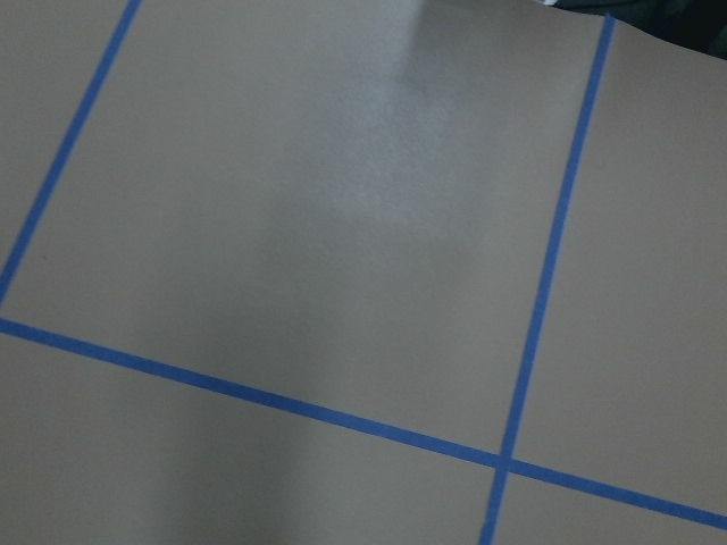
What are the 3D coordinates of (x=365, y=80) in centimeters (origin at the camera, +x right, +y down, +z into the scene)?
(0.1, -16.3, 44.8)

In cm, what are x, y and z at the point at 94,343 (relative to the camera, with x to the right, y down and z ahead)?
(-20.0, 5.4, 38.9)

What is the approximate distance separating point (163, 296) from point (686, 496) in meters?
0.43

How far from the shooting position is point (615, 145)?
455 mm

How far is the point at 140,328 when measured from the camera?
0.39m

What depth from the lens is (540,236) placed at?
1.424ft

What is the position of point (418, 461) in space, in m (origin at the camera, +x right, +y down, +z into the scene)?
(0.041, 0.143, 0.393)

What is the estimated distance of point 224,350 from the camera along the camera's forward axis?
1.300 feet

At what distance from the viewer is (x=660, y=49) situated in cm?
47.7

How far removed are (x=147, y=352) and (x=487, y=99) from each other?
13.67 inches

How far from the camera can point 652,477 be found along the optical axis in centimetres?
40.6

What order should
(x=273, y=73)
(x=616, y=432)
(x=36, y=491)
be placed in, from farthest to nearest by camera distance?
(x=273, y=73) > (x=616, y=432) > (x=36, y=491)

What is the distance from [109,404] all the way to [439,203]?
0.30 metres

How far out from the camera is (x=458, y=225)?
0.43m

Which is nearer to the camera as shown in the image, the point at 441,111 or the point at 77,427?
the point at 77,427

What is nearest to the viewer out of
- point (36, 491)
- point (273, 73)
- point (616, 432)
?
point (36, 491)

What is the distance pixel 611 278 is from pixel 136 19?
452mm

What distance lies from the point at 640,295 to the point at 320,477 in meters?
0.29

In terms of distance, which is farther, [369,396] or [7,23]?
[7,23]

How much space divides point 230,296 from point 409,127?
20.4 centimetres

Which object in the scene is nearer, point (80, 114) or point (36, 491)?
point (36, 491)

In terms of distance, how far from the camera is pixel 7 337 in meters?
0.39

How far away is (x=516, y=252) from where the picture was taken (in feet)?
1.41
